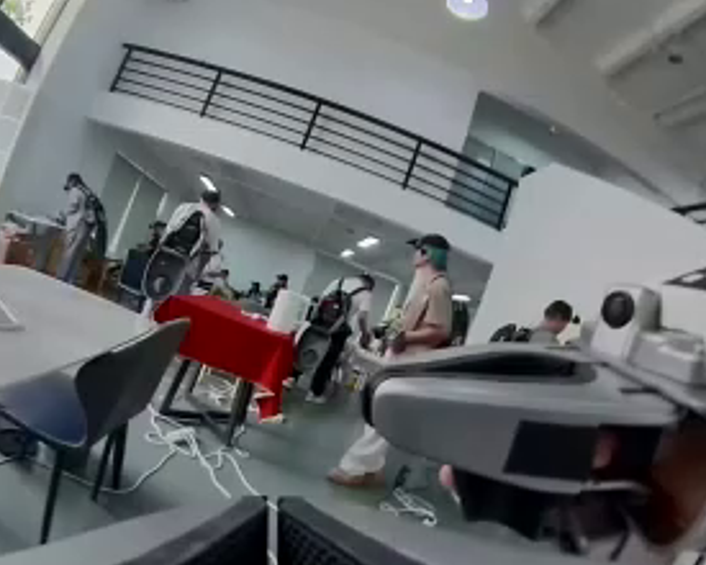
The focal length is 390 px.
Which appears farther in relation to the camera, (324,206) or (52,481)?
(324,206)

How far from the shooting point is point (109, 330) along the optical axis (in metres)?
0.94

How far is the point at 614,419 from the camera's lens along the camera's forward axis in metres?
0.12

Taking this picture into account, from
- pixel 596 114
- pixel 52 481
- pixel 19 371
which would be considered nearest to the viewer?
pixel 19 371

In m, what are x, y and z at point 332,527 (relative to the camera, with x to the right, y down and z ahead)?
(-0.003, 0.061, 0.086)

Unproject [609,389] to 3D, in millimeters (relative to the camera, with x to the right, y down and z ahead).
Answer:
(99, 39, 137)

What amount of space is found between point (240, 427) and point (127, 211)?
5.19 metres

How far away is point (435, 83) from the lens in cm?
549.5

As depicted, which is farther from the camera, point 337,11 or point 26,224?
point 337,11

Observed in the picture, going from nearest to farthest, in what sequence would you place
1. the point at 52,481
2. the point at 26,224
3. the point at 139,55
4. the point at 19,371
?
the point at 19,371
the point at 52,481
the point at 26,224
the point at 139,55

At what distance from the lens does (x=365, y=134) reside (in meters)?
5.36

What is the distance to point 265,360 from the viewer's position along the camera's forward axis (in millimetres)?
2064

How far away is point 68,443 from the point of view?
2.580 ft

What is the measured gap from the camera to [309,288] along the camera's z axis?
7174 millimetres

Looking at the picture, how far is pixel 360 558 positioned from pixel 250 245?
7.17 metres

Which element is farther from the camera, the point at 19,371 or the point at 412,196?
the point at 412,196

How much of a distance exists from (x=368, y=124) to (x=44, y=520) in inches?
218.92

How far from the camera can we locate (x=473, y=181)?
560.1 centimetres

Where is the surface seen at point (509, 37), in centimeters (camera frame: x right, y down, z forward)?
(262.0, -386.7, 563.5)

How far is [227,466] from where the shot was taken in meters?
1.88

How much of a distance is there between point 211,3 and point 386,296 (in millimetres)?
6077

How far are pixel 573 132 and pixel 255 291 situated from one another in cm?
593.9

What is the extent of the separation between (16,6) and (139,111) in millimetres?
2113
